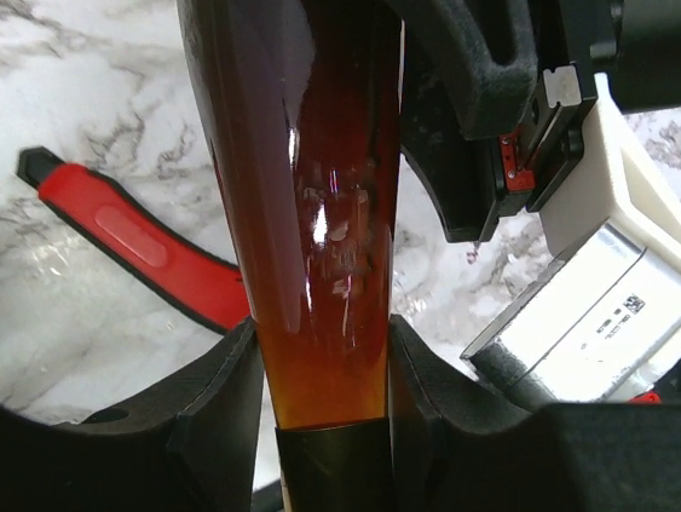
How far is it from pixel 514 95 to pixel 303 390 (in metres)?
0.085

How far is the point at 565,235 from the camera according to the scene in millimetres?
124

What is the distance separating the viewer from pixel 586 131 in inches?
4.06

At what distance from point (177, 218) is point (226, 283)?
5.0 cm

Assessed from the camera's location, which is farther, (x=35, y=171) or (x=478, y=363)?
(x=35, y=171)

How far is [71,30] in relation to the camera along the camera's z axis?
0.261 m

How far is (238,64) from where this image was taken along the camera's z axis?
0.098 m

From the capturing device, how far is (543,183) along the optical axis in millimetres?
127

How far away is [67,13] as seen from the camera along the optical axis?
0.856 ft

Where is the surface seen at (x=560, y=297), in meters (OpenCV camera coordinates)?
(0.043, 0.008, 0.092)

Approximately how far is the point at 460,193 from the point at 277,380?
9.6 centimetres

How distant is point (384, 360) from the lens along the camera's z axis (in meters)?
0.130

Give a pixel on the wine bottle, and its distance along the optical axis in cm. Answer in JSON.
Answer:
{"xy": [309, 149], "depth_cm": 10.5}

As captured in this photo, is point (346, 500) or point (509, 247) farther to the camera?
point (509, 247)

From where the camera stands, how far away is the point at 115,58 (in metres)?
0.268

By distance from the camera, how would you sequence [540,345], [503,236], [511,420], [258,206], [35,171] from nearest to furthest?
1. [511,420]
2. [540,345]
3. [258,206]
4. [35,171]
5. [503,236]

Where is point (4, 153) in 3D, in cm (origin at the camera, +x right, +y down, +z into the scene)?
(-17.5, -5.3, 24.7)
